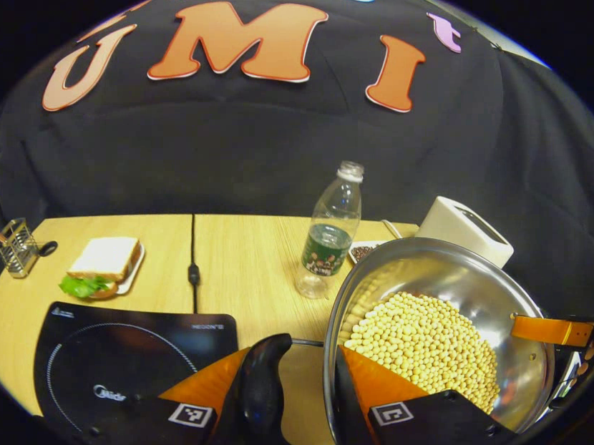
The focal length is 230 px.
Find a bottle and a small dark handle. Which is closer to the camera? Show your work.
Bottle: pixel (338, 208), depth ≈ 22.9 cm
Small dark handle: pixel (262, 387), depth ≈ 9.0 cm
Depths: 9.0 < 22.9
Closer: small dark handle
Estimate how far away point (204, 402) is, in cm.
7.0
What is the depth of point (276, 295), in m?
0.33
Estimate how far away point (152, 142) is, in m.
0.39
